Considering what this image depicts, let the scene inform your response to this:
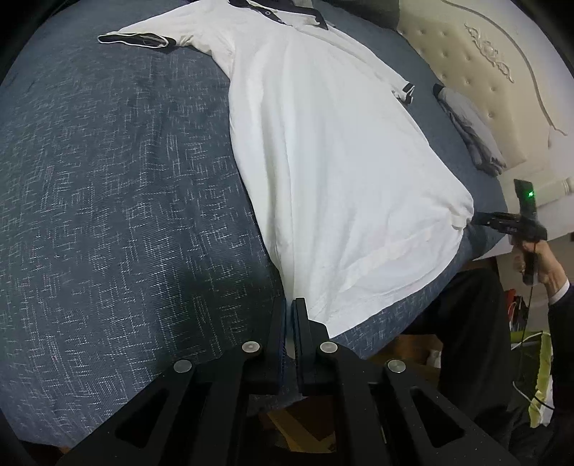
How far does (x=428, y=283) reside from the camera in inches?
10.35

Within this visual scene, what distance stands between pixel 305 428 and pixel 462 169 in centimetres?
79.5

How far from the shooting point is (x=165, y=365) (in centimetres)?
13.0

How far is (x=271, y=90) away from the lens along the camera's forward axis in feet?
0.700

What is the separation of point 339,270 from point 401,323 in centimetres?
13.4

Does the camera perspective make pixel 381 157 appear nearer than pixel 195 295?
No

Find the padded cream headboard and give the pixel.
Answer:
[484,72]

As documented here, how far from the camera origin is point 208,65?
20.6 cm

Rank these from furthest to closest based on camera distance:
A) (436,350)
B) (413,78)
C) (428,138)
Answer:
(436,350), (413,78), (428,138)

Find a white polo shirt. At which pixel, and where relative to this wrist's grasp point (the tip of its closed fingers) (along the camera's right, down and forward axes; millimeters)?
(323,161), offset (39, -124, 91)

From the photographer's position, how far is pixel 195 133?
185 millimetres

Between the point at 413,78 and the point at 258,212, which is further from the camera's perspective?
the point at 413,78

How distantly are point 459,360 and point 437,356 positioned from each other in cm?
93.6

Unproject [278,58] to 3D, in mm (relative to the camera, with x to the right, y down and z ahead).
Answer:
(-13, -268, 235)

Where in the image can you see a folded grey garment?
(469, 129)

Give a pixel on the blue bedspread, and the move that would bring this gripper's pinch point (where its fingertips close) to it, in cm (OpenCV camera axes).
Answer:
(107, 179), offset (-15.5, -9.2, 0.8)

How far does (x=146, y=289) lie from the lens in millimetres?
139

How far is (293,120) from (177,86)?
0.146 m

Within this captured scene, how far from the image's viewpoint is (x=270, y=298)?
177 millimetres

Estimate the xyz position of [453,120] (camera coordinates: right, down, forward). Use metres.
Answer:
(0.604, -0.452, 0.538)

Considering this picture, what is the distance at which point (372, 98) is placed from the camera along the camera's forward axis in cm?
31.1
